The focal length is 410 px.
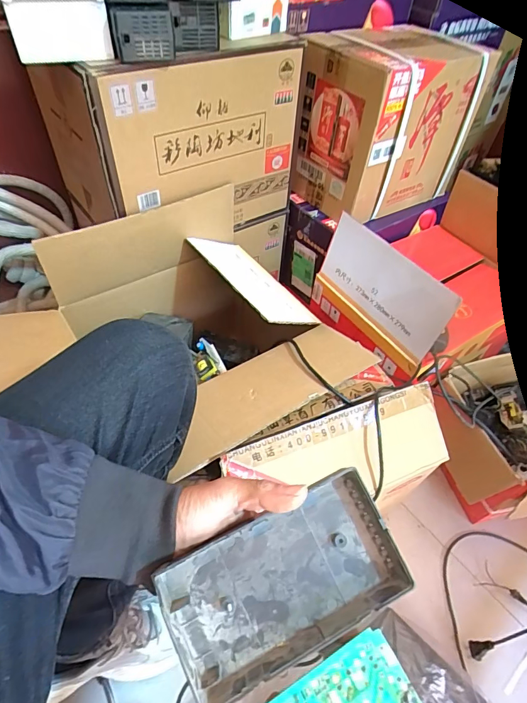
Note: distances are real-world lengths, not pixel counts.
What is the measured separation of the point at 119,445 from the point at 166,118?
1.689 ft

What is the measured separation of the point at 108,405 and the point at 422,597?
0.648 m

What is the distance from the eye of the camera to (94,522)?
293 mm

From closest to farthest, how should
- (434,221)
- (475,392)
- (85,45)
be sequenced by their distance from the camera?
(85,45) < (475,392) < (434,221)

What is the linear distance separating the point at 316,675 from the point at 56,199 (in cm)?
106.9

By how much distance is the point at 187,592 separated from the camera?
299 mm

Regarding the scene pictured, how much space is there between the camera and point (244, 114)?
713 millimetres

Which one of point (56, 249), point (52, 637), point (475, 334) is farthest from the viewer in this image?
point (475, 334)

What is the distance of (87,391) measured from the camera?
1.162 ft

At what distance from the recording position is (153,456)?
388mm

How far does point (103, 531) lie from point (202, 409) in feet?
0.992

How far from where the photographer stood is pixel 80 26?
502 mm

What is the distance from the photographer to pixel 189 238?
776mm

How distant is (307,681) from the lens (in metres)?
0.272

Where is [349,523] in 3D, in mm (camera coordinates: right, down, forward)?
(68, 137, 322)

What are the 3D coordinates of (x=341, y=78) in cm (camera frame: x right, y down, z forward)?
(14.0, -48.7, 72.4)

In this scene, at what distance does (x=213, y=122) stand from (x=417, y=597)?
880mm

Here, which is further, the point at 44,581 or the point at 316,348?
the point at 316,348

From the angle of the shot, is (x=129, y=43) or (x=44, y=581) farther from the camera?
(x=129, y=43)

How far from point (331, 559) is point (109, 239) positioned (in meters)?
0.594

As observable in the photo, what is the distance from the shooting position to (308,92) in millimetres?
777

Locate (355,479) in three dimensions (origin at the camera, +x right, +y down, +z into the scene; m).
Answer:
(0.072, 0.100, 0.317)
